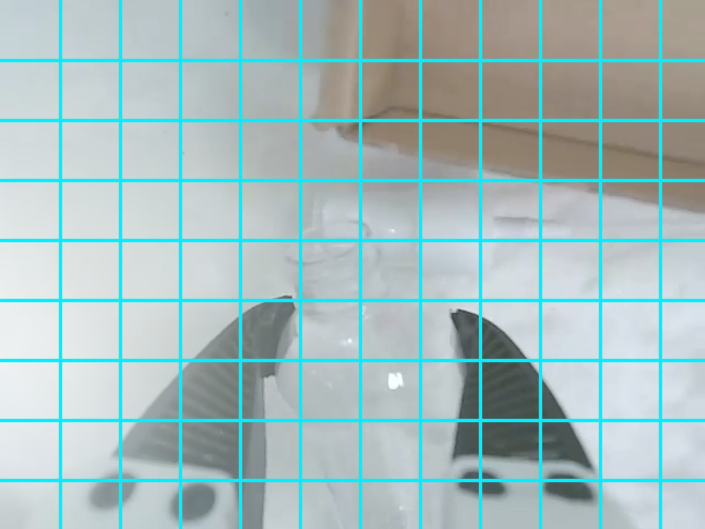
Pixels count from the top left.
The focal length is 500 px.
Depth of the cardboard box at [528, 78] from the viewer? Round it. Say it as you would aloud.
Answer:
thirteen centimetres
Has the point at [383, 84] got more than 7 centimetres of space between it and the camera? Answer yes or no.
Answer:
yes
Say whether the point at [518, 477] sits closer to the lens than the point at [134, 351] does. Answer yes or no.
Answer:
yes
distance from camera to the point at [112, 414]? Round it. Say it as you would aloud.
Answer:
seventeen centimetres
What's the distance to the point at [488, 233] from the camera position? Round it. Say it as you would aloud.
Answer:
fourteen centimetres
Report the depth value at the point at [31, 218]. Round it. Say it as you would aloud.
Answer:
fifteen centimetres
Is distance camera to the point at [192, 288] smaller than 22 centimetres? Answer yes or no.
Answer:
yes
